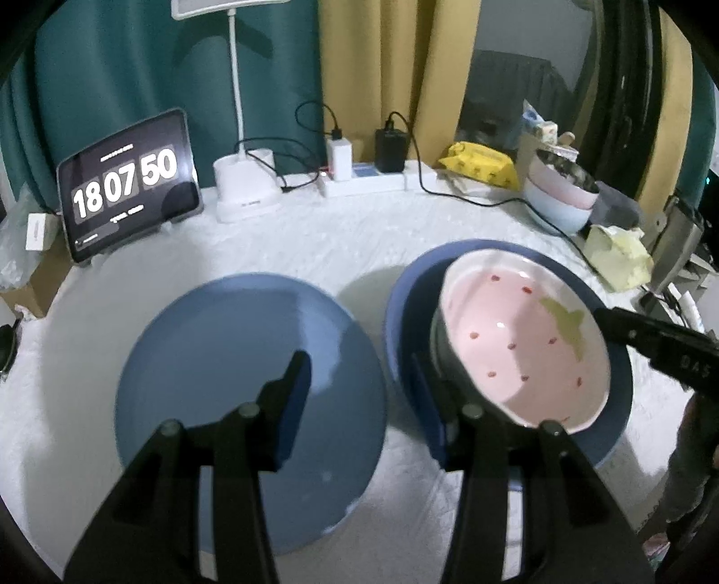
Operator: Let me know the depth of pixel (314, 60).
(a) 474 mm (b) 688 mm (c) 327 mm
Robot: (c)
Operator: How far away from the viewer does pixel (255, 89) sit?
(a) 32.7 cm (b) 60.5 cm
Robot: (a)
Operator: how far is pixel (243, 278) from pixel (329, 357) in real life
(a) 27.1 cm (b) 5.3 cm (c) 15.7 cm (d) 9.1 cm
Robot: (d)
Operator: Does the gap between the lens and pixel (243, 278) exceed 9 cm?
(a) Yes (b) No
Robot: (a)
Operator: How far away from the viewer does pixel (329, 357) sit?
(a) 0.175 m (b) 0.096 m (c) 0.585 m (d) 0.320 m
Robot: (a)
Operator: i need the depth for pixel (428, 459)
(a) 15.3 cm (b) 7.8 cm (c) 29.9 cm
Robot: (a)
